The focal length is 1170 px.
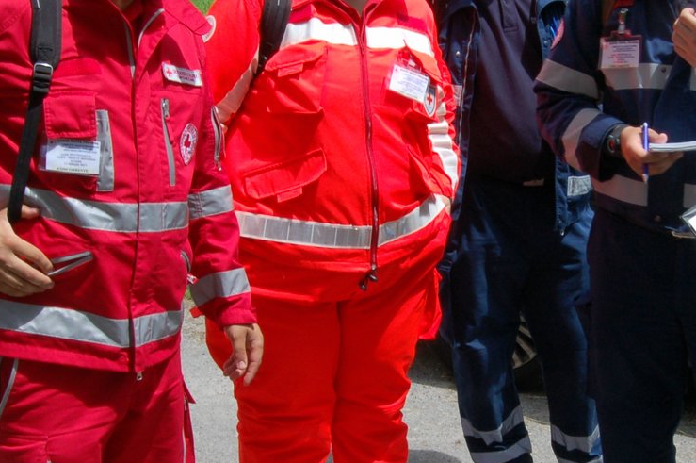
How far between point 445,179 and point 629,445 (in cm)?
94

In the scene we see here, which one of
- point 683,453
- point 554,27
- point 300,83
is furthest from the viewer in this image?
point 683,453

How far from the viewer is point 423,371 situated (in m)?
5.58

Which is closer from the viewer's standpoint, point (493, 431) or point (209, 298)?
point (209, 298)

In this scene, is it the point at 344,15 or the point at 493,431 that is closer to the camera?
the point at 344,15

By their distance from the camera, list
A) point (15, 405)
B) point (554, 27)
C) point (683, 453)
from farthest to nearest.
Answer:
point (683, 453) > point (554, 27) > point (15, 405)

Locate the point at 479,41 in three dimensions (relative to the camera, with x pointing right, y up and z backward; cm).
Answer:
(43, 62, -382)

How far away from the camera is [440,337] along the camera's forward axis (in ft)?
18.1

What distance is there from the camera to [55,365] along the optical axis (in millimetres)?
2615

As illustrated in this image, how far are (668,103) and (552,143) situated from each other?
1.36 feet

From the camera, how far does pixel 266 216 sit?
326 cm

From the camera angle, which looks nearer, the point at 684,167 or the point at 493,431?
the point at 684,167

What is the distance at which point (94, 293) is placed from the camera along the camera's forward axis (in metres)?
2.64

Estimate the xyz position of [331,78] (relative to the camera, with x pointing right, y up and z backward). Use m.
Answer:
(-0.04, 0.42, -3.24)

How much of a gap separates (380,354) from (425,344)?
7.89 feet

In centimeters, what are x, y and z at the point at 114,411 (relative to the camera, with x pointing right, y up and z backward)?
(-52, -41, -272)

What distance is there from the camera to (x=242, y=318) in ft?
9.77

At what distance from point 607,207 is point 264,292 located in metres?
0.98

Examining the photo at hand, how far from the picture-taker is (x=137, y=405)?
2804mm

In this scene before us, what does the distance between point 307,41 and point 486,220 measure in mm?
941

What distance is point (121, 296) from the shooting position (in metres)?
2.67

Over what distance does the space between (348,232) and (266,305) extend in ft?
1.01

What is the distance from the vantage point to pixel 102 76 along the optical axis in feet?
8.68
